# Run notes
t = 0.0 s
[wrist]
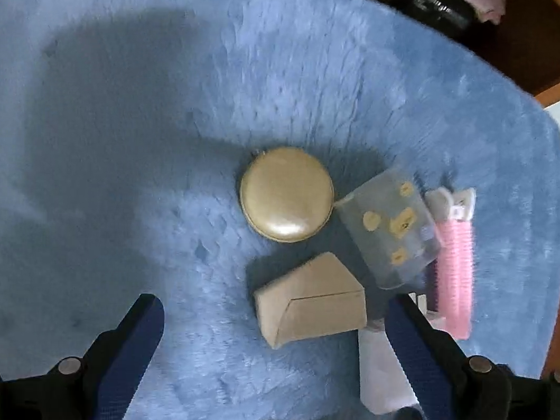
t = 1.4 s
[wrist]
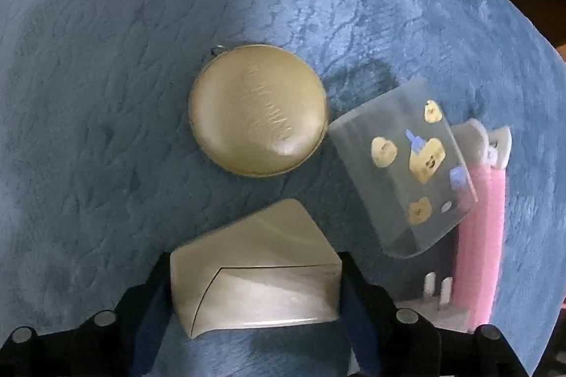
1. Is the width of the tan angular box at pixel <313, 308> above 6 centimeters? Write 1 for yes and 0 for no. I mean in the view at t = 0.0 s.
0
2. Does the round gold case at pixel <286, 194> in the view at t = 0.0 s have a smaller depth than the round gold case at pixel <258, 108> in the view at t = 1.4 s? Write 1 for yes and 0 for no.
0
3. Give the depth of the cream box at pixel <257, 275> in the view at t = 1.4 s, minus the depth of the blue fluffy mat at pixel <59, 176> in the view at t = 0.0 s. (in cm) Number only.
-8
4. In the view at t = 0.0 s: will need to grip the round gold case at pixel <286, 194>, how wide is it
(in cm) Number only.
5
